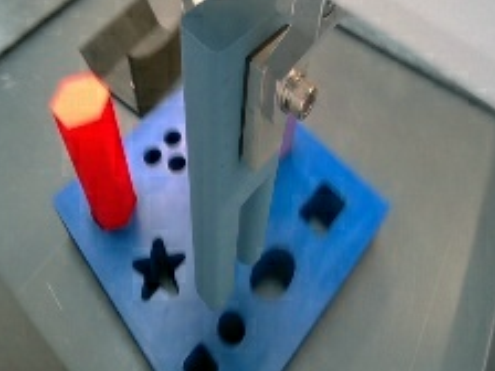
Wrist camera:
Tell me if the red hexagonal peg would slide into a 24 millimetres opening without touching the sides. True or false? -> False.
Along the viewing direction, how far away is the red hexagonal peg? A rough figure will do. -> 239 millimetres.
